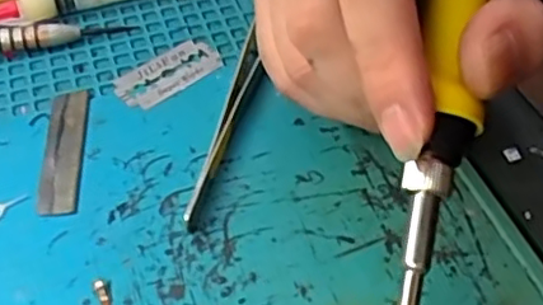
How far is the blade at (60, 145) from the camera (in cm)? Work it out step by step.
Endpoints: (70, 92), (55, 216)
Actual span ≈ 4.3 cm
Span in pixels = sqrt((70 - 55)^2 + (216 - 92)^2) = 125 px
Focal length ≈ 730 px
Depth = focal length * actual span / span in pixels = 730 * 4.3 / 125 = 25.1 cm
